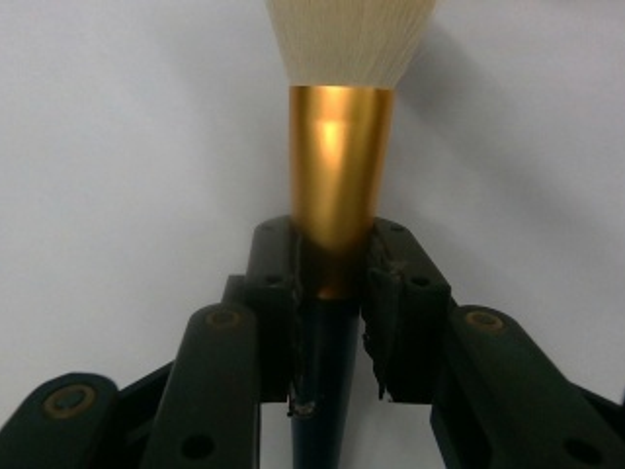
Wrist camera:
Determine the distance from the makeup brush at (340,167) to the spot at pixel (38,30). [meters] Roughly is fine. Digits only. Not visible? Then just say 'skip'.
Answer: 0.11
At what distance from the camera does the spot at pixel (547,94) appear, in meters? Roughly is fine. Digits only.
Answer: 0.13
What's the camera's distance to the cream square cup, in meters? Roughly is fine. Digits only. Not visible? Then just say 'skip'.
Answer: skip
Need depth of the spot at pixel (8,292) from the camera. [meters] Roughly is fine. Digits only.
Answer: 0.13
